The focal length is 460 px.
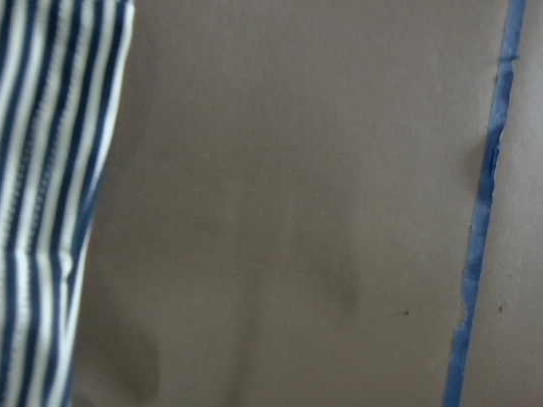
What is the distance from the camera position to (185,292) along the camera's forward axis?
0.557 ft

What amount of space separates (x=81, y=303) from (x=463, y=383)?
175 mm

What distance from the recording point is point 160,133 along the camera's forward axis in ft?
0.54

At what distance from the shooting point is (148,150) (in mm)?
162

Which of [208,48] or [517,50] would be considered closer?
[208,48]

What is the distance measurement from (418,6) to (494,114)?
6.4 cm

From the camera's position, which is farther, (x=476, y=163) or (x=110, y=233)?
(x=476, y=163)

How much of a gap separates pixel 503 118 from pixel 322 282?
0.398 feet

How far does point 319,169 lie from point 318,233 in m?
0.03

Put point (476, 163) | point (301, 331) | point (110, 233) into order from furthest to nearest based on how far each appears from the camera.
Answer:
point (476, 163) > point (301, 331) > point (110, 233)

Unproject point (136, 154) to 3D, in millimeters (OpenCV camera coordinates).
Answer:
(-46, -17, 161)

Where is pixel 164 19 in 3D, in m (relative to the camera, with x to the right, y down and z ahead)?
(-0.037, -0.064, 0.160)

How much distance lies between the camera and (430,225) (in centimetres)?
20.8

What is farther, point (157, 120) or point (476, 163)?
point (476, 163)

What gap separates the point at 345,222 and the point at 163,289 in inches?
3.02

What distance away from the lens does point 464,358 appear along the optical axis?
0.22 meters

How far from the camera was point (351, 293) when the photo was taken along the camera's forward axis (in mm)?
194

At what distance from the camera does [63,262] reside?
0.15 meters

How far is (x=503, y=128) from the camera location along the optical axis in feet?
0.72

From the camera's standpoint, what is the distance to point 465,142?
0.21 m

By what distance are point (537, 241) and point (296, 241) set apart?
13.7cm

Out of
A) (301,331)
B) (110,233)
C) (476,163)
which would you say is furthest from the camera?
(476,163)

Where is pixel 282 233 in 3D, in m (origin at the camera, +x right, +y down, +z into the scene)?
(0.004, 0.012, 0.182)
